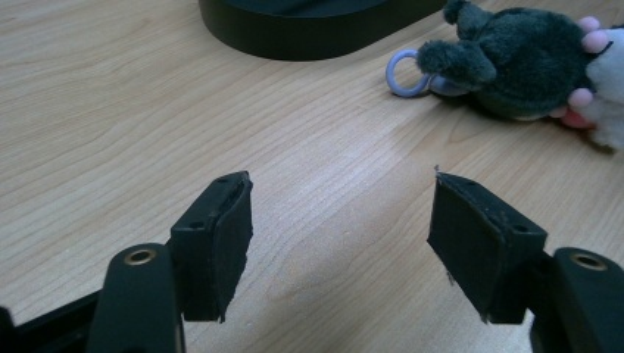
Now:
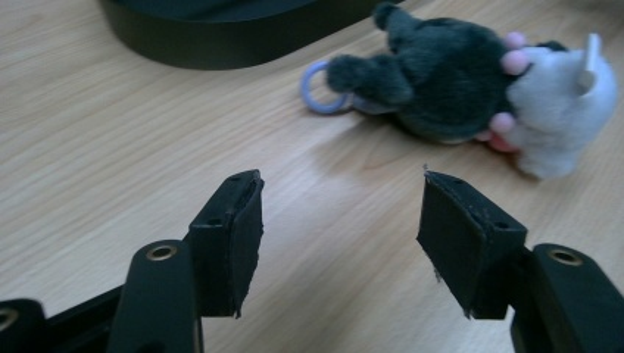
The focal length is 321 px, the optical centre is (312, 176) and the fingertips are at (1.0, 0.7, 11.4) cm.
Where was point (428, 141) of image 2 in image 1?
[503, 119]
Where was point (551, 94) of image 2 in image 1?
out of view
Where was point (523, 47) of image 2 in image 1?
[599, 29]
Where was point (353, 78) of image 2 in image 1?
[445, 60]
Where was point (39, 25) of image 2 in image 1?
[149, 27]
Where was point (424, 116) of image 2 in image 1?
[506, 93]
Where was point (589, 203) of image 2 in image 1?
out of view
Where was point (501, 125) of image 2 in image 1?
[579, 100]
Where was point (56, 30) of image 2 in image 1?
[164, 30]
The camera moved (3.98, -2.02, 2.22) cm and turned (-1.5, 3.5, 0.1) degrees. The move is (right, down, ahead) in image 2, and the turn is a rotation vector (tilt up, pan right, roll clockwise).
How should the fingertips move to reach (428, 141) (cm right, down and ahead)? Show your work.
In image 1: (503, 119)
Lens distortion: small
Without the rotation = (503, 119) rotated by (1.5, -3.5, -0.1) degrees = (478, 112)
Disparity in x = 478 − 428 = 50 px
Pixels from centre = 478 − 312 = 166 px
Depth = (focal length × move right − pixels from centre × move ahead) ÷ disparity = (321 × 3.98 − 166 × 2.22) ÷ 50 = (1277.58 − 368.52) ÷ 50 = 909.06 ÷ 50 = 18.2 cm
Right of the camera = (x − centre x) × depth ÷ focal length = (428 − 312) × 18.2 ÷ 321 = 6.6 cm
Down from the camera = (y − centre y) × depth ÷ focal length = (141 − 176) × 18.2 ÷ 321 = -2.0 cm
Offset = (right, down, depth) − fingertips = (6.6, -2.0, 18.2) − (1.0, 0.7, 11.4) = (5.6, -2.7, 6.8) cm
Between the fingers? no
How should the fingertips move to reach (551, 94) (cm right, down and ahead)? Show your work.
In image 1: out of view, so can't triangulate
Estimated depth ≈ 13.7 cm
Right of the camera = (x − centre x) × depth ÷ focal length = (551 − 312) × 13.7 ÷ 321 = 10.2 cm
Down from the camera = (y − centre y) × depth ÷ focal length = (94 − 176) × 13.7 ÷ 321 = -3.5 cm
Offset = (right, down, depth) − fingertips = (10.2, -3.5, 13.7) − (1.0, 0.7, 11.4) = (9.2, -4.2, 2.3) cm
Between the fingers? no
